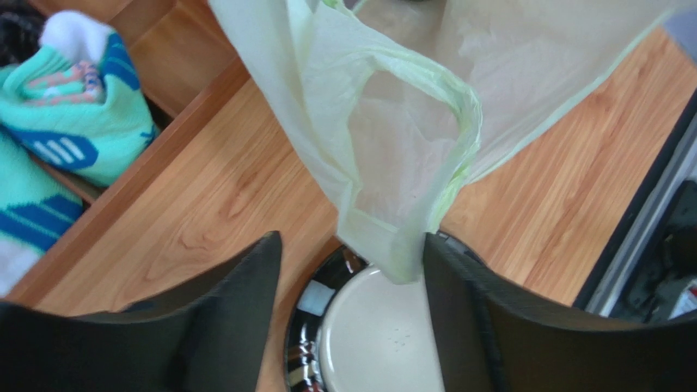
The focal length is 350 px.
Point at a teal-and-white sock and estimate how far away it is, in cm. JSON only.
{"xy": [88, 136], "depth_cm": 23.8}
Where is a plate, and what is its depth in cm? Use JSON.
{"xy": [359, 338], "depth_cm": 33.3}
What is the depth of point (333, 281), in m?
0.319
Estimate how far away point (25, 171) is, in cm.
22.5
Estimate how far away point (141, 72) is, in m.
0.304
